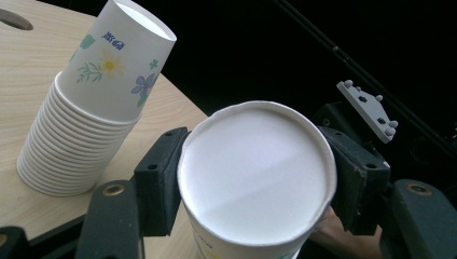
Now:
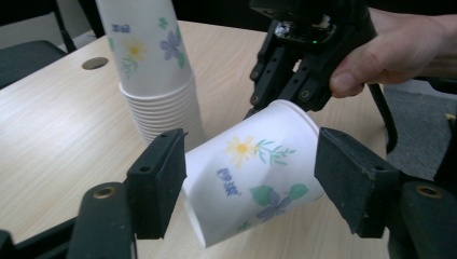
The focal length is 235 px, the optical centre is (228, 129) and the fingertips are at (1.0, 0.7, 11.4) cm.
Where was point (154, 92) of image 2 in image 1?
[94, 110]
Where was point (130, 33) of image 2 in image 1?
[119, 51]
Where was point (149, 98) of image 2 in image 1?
[83, 112]
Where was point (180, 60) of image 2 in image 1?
[141, 100]
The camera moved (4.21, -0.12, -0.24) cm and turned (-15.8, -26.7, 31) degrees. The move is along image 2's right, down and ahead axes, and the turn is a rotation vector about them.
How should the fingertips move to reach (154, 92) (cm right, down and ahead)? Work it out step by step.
In image 1: (94, 110)
Lens distortion: small
With the camera's turn undone = (94, 110) rotated by (15.8, 26.7, -31) degrees = (202, 89)
Shift in x = 202 - 154 = 48 px
Pixels from centre = 202 - 228 = -26 px
Depth = (focal length × move right - pixels from centre × move ahead) / shift = (235 × 4.21 - (-26) × (-0.24)) / 48 = (989.35 - 6.24) / 48 = 983.11 / 48 = 20.5 cm
Right of the camera = (x - centre x) × depth / focal length = (154 - 228) × 20.5 / 235 = -6.5 cm
Down from the camera = (y - centre y) × depth / focal length = (92 - 129) × 20.5 / 235 = -3.2 cm
From the fingertips = (right, down, depth) - fingertips = (-6.5, -3.2, 20.5) - (1.0, 0.7, 11.4) = (-7.5, -3.9, 9.1) cm
Is that point where the fingertips would close? no
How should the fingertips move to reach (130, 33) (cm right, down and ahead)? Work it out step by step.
In image 1: (119, 51)
Lens distortion: small
With the camera's turn undone = (119, 51) rotated by (15.8, 26.7, -31) degrees = (187, 29)
Shift in x = 187 - 130 = 57 px
Pixels from centre = 187 - 228 = -41 px
Depth = (focal length × move right - pixels from centre × move ahead) / shift = (235 × 4.21 - (-41) × (-0.24)) / 57 = (989.35 - 9.84) / 57 = 979.51 / 57 = 17.2 cm
Right of the camera = (x - centre x) × depth / focal length = (130 - 228) × 17.2 / 235 = -7.2 cm
Down from the camera = (y - centre y) × depth / focal length = (33 - 129) × 17.2 / 235 = -7.0 cm
From the fingertips = (right, down, depth) - fingertips = (-7.2, -7.0, 17.2) - (1.0, 0.7, 11.4) = (-8.2, -7.7, 5.8) cm
Is that point where the fingertips would close? no
